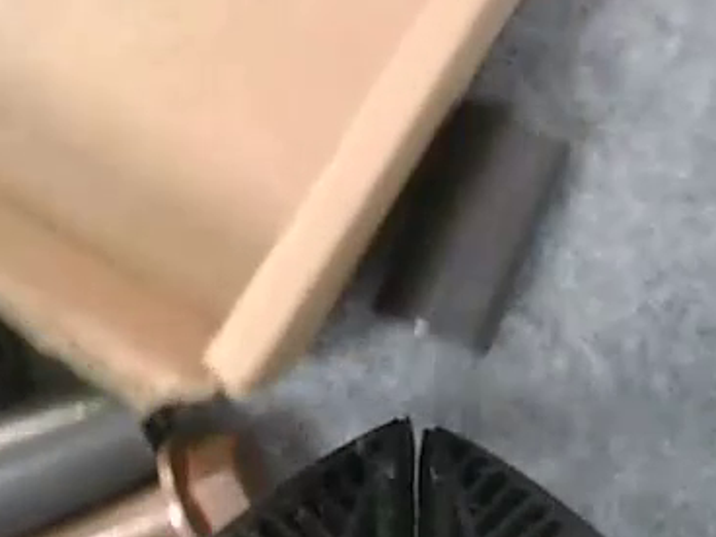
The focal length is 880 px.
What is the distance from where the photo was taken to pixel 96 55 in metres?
0.147

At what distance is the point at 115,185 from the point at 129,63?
20 millimetres

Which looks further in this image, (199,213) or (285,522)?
(199,213)

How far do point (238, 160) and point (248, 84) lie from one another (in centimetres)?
1.2

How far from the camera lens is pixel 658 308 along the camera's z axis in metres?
0.130

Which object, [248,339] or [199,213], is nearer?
[248,339]

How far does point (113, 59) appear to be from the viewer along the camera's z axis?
0.481ft

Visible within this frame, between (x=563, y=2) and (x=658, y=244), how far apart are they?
4.0 cm

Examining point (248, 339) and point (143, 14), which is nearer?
point (248, 339)

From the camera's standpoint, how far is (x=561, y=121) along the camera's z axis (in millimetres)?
134

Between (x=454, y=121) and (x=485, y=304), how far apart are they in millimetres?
28

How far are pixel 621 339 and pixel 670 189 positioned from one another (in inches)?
0.95

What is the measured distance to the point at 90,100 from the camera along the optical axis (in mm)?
146

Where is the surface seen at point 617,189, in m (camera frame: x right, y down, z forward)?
(0.040, -0.012, 0.132)

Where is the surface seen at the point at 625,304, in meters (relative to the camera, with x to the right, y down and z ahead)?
(0.041, 0.005, 0.131)

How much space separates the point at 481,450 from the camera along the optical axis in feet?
0.381

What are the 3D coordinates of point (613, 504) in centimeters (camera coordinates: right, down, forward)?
(3.8, 3.6, 12.9)

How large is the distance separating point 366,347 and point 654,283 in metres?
0.045

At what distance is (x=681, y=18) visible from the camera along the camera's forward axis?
5.27 inches

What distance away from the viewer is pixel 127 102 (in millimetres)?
146

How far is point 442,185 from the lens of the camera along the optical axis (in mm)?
131
